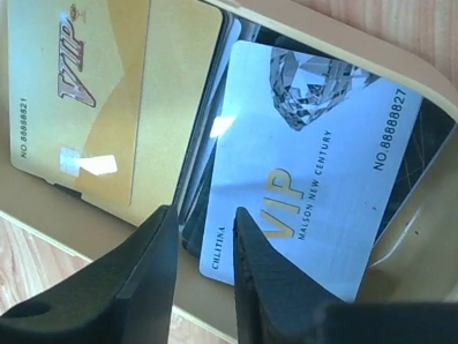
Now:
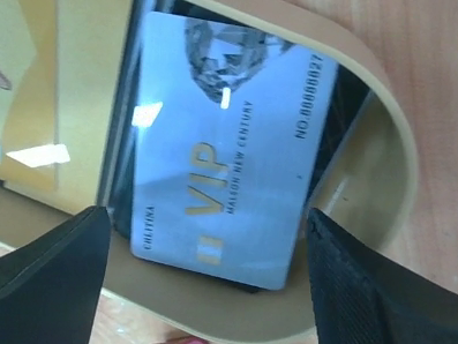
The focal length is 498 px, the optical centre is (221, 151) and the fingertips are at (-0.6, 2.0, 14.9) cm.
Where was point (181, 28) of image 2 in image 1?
[267, 57]
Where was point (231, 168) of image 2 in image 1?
[306, 195]
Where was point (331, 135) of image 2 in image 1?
[410, 169]
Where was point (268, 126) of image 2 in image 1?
[346, 156]
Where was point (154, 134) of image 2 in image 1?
[231, 157]
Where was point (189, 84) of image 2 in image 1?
[271, 112]
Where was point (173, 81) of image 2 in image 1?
[255, 107]
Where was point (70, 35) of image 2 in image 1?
[158, 58]
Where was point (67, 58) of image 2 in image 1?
[152, 80]
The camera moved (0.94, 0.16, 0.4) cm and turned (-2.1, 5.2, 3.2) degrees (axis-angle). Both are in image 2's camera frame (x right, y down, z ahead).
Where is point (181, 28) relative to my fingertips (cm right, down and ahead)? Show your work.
In image 1: (267, 57)
Lens distortion: small
With the camera's turn undone = (267, 57) rotated by (2.1, -5.2, -3.2) degrees = (216, 37)
Disparity in x = 216 − 181 = 35 px
Pixels from centre = 216 − 221 = -5 px
Depth = (focal length × move right − pixels from centre × move ahead) ÷ disparity = (498 × 0.94 − (-5) × 0.4) ÷ 35 = (468.12 − (-2)) ÷ 35 = 470.12 ÷ 35 = 13.4 cm
Right of the camera = (x − centre x) × depth ÷ focal length = (181 − 221) × 13.4 ÷ 498 = -1.1 cm
Down from the camera = (y − centre y) × depth ÷ focal length = (28 − 151) × 13.4 ÷ 498 = -3.3 cm
From the fingertips = (right, down, depth) − fingertips = (-1.1, -3.3, 13.4) − (-0.6, 2.0, 14.9) = (-0.5, -5.3, -1.5) cm
Between the fingers? no
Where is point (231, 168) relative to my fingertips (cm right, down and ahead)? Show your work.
In image 1: (306, 195)
Lens distortion: small
With the camera's turn undone = (306, 195) rotated by (2.1, -5.2, -3.2) degrees = (262, 173)
Disparity in x = 262 − 231 = 31 px
Pixels from centre = 262 − 221 = 41 px
Depth = (focal length × move right − pixels from centre × move ahead) ÷ disparity = (498 × 0.94 − 41 × 0.4) ÷ 31 = (468.12 − 16.4) ÷ 31 = 451.72 ÷ 31 = 14.6 cm
Right of the camera = (x − centre x) × depth ÷ focal length = (231 − 221) × 14.6 ÷ 498 = 0.3 cm
Down from the camera = (y − centre y) × depth ÷ focal length = (168 − 151) × 14.6 ÷ 498 = 0.5 cm
From the fingertips = (right, down, depth) − fingertips = (0.3, 0.5, 14.6) − (-0.6, 2.0, 14.9) = (0.9, -1.5, -0.3) cm
Between the fingers? maybe
